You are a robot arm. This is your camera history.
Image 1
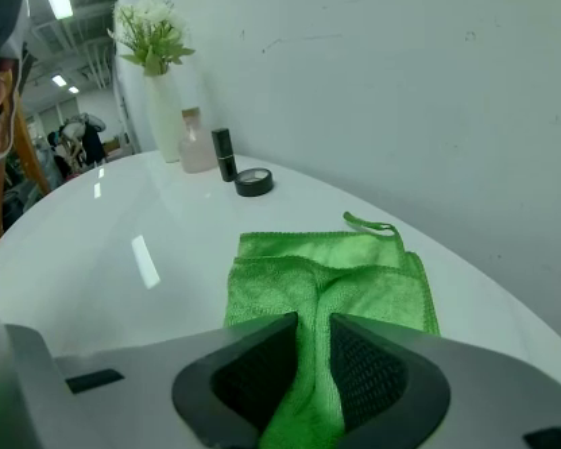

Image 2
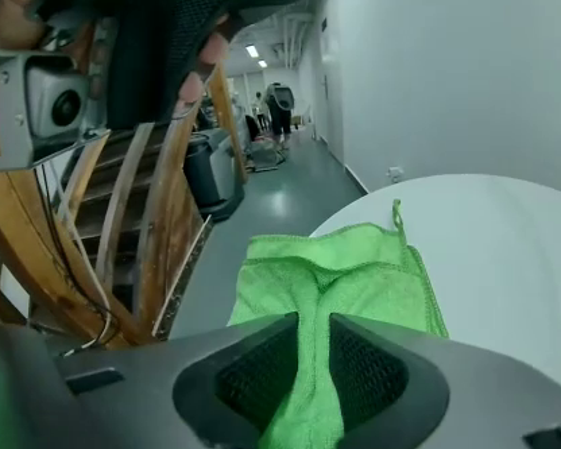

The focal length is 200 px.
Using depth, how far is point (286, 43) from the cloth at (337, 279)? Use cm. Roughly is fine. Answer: The segment joining point (286, 43) and the cloth at (337, 279) has a length of 500 cm.
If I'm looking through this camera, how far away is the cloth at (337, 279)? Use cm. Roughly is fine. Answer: The distance from the camera to the cloth at (337, 279) is 12 cm.
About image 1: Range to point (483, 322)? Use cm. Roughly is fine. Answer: The camera sees point (483, 322) at a depth of 9 cm.
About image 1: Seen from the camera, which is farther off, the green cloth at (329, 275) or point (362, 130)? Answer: Comparing how far the green cloth at (329, 275) and point (362, 130) are from the camera, the farther is point (362, 130).
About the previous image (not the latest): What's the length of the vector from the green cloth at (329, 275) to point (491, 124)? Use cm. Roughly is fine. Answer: The distance separating the green cloth at (329, 275) and point (491, 124) is roughly 18 cm.
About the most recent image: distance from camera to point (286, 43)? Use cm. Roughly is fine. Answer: The scene depth at point (286, 43) is 340 cm.
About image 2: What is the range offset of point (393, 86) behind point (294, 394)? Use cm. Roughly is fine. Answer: Compared with point (294, 394), point (393, 86) is farther from the lens by 76 cm.
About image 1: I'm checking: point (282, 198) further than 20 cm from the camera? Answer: Yes
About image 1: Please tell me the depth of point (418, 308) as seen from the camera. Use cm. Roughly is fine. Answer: The camera's distance to point (418, 308) comes out to 11 cm.
